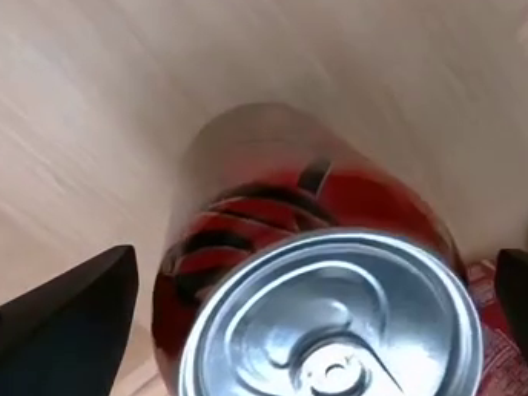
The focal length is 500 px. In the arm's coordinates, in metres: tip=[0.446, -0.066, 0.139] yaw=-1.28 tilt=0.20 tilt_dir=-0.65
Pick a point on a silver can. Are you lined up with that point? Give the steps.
Silver can: pixel (332, 355)
Going straight down, the gripper lands at: (331, 266)
Gap right in the picture ≈ -0.006 m
Gap up in the picture ≈ -0.006 m
Picture right, in the arm's axes = (cos(yaw), sin(yaw)) = (cos(-1.28), sin(-1.28)) = (0.287, -0.958)
Picture up, in the arm's axes = (-sin(yaw), cos(yaw)) = (0.958, 0.287)
Move = gap right × picture right + gap up × picture up = -0.006 × (0.287, -0.958) + (-0.006) × (0.958, 0.287) = (-0.007, 0.004) m
Target = tip + move = (0.446, -0.066) + (-0.007, 0.004) = (0.439, -0.062) m
Distance to move = √((-0.007)² + 0.004²) = 0.008 m
Lined up (within 0.02 m)? 0.008 < 0.02, so yes
